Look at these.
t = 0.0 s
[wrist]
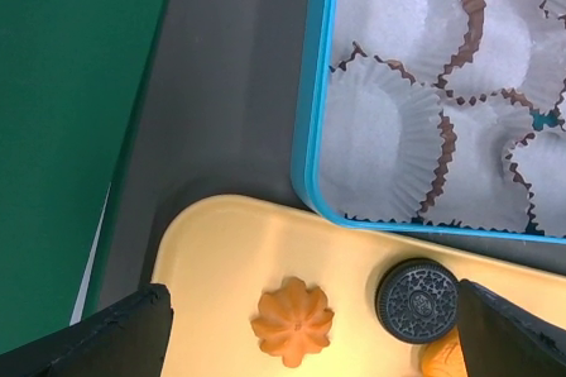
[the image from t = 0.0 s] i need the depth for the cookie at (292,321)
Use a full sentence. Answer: The distance from the camera to the cookie at (292,321) is 251 mm.
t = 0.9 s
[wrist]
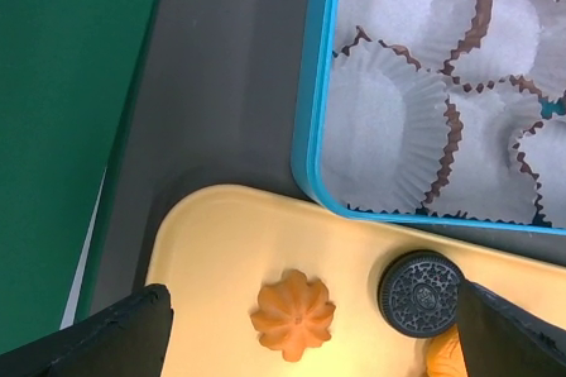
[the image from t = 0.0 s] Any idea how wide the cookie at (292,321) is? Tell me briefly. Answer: The cookie at (292,321) has a width of 42 mm.
